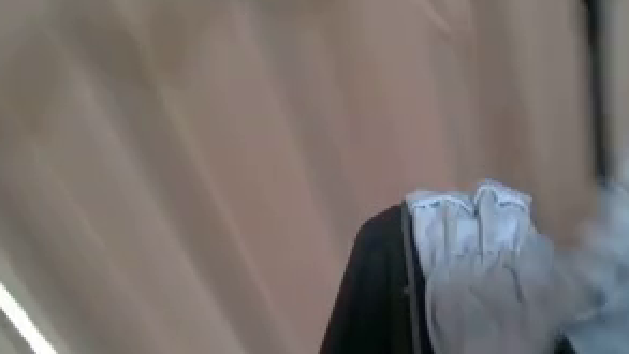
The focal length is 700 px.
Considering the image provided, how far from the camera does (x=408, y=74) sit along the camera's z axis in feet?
3.08

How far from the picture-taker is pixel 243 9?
0.81 metres

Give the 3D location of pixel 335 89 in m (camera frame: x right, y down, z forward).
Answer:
(0.027, -0.111, 0.906)

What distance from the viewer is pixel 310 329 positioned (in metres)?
1.02

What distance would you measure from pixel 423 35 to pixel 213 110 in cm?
29.5

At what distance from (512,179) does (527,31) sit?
0.23m

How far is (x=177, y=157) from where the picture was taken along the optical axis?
84.1 cm

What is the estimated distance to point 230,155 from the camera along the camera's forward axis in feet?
2.85

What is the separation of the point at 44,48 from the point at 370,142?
1.365 ft

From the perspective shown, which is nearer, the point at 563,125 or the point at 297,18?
the point at 297,18

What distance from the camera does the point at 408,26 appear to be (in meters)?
0.91

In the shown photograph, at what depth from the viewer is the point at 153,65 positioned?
797 mm

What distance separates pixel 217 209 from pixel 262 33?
8.74 inches

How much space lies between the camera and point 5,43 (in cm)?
72.4

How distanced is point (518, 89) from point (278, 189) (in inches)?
15.64

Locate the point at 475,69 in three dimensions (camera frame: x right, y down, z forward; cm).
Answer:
(22.4, -15.0, 98.5)

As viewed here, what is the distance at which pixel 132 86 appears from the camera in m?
0.79

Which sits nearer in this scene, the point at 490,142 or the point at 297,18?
the point at 297,18

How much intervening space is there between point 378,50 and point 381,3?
0.06m

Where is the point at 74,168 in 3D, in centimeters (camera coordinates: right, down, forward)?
(-26.3, -0.8, 79.4)
